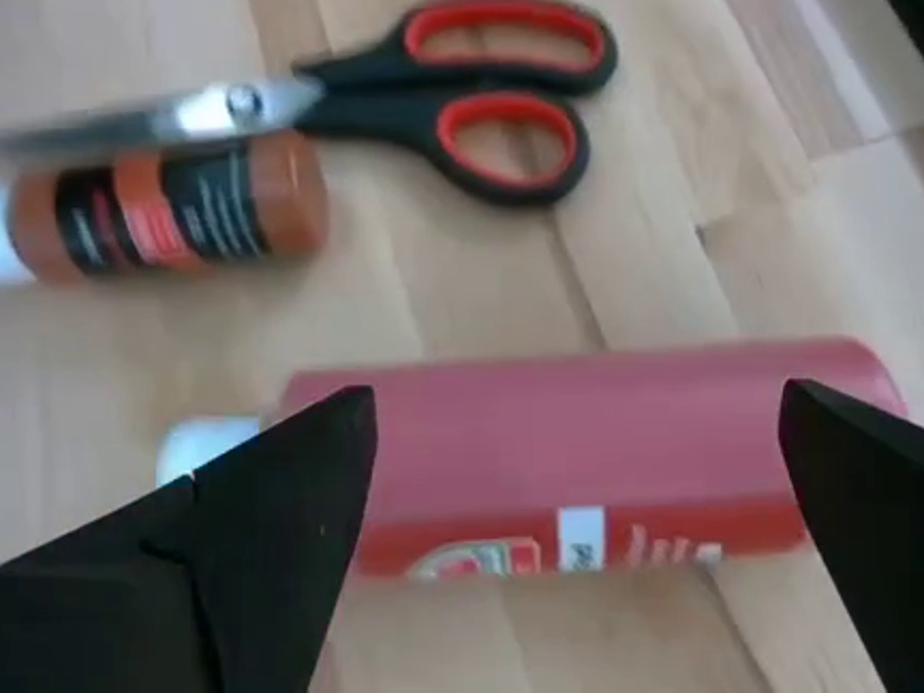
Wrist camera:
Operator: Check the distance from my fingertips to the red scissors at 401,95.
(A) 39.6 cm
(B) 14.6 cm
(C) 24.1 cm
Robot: (B) 14.6 cm
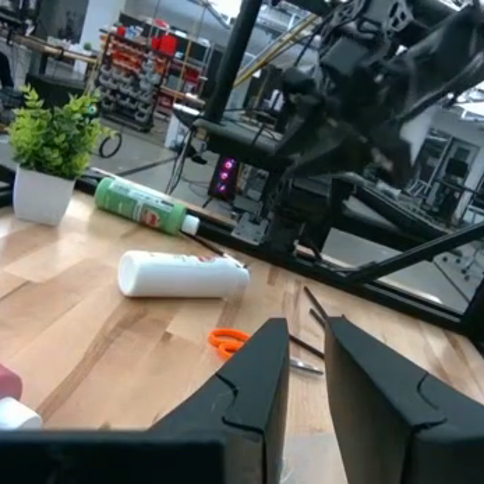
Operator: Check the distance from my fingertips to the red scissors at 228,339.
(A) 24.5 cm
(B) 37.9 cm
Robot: (B) 37.9 cm
